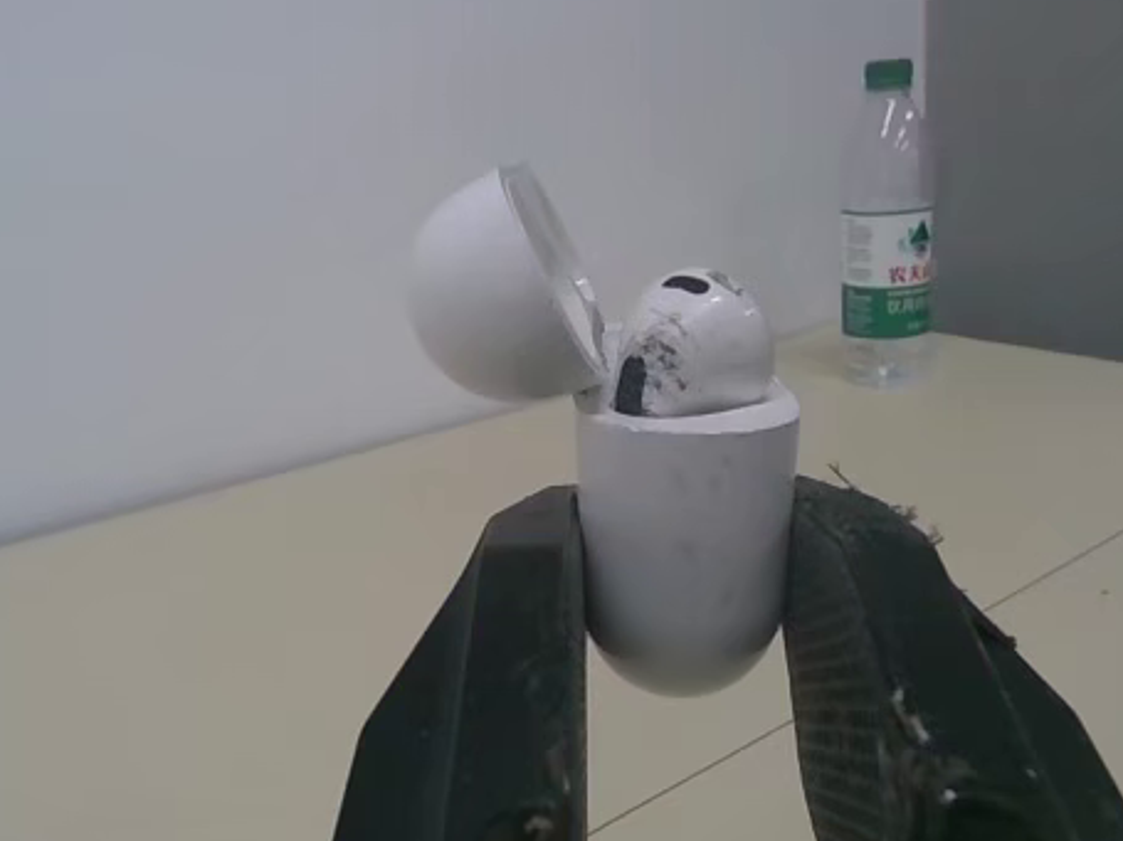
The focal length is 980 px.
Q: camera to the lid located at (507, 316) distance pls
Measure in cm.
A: Roughly 8.0 centimeters from the viewpoint.
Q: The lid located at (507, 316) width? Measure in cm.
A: 1.6 centimeters or so.
